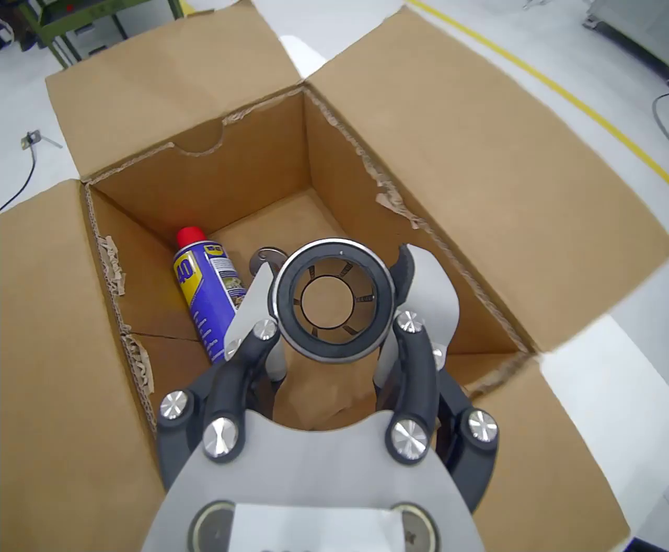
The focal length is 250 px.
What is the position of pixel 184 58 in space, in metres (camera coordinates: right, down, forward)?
(-0.142, -0.209, 0.231)

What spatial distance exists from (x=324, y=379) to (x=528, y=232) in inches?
9.85

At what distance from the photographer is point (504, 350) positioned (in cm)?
17.3

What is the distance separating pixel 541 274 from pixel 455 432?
0.139 meters

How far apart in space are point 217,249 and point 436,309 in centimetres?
27.3

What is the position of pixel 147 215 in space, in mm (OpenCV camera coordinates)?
(-206, -60, 277)

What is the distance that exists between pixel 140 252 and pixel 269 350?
234mm

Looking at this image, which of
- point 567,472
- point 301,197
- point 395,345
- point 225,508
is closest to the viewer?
point 225,508

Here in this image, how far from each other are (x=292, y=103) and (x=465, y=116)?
6.62 inches

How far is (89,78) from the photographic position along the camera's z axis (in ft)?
0.713

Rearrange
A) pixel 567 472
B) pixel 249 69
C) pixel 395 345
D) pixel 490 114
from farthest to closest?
1. pixel 249 69
2. pixel 490 114
3. pixel 567 472
4. pixel 395 345

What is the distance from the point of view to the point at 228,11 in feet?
0.796

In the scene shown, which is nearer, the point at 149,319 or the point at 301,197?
the point at 149,319

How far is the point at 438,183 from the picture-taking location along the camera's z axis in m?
0.186

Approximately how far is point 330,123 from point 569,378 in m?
0.423

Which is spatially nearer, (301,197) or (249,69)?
(249,69)

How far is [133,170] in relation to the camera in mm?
226

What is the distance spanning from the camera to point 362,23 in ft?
5.080

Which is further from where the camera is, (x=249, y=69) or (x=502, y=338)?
(x=249, y=69)

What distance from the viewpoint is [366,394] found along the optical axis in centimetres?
28.7

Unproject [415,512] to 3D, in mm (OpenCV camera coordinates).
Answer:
(18, 50, 48)

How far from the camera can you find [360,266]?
0.102 metres

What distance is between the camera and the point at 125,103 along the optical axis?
22.0 centimetres
